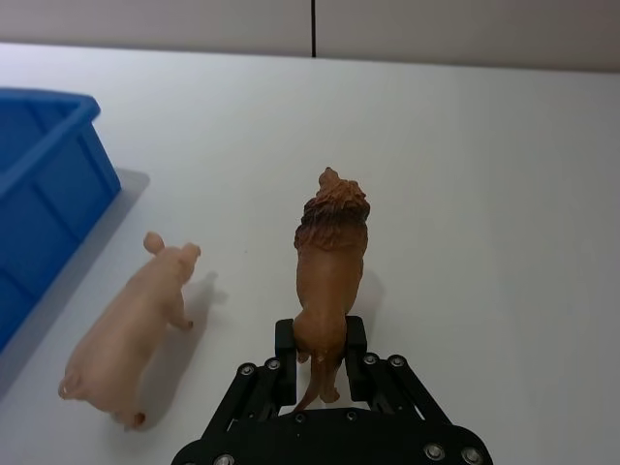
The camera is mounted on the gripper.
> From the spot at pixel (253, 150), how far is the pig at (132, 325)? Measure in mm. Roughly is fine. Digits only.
200
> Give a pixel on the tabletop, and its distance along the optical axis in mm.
(484, 194), 292 mm
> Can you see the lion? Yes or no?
yes
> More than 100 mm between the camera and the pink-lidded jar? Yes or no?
no pink-lidded jar in this image
